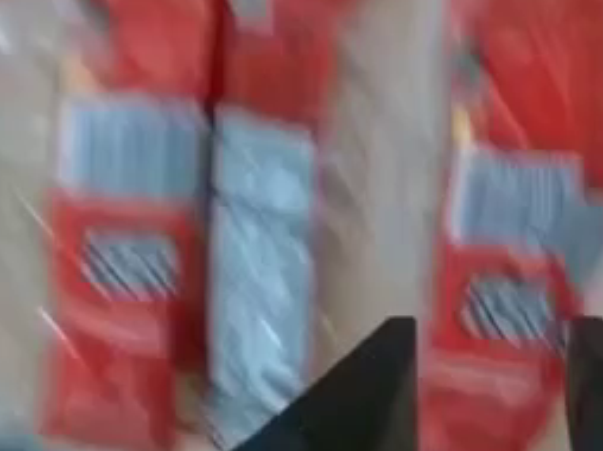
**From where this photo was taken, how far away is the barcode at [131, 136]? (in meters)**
0.214 meters

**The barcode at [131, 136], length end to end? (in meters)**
0.040 meters

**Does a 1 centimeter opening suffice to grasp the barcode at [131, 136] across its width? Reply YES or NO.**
NO

